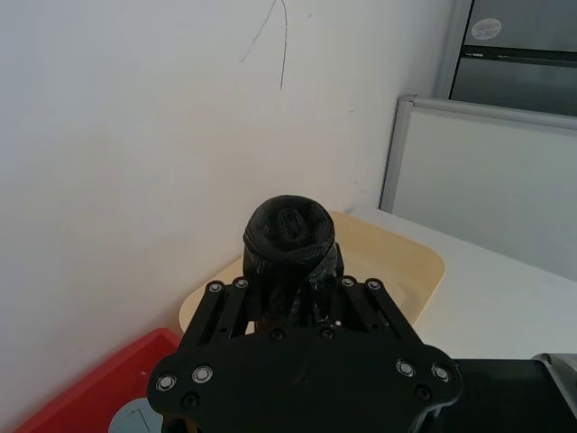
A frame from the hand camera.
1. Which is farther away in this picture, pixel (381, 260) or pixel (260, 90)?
pixel (381, 260)
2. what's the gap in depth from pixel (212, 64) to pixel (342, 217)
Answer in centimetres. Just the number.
29.3
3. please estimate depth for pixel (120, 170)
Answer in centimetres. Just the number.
34.5
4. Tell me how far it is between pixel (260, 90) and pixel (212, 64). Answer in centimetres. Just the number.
8.8
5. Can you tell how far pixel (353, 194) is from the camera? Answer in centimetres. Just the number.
84.0
